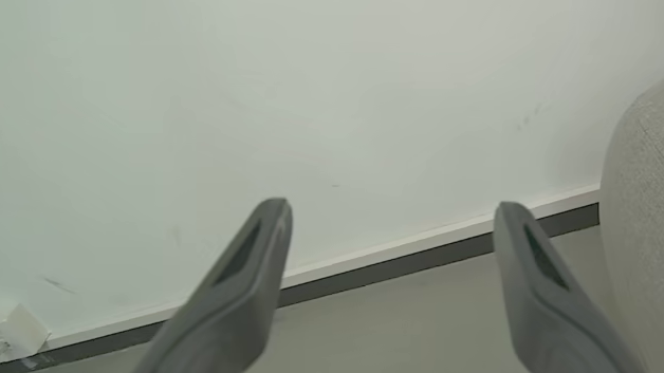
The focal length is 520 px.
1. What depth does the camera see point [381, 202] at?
767 millimetres.
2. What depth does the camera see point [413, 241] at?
790 millimetres.
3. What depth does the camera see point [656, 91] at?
382 millimetres.
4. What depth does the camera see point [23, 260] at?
941 millimetres.
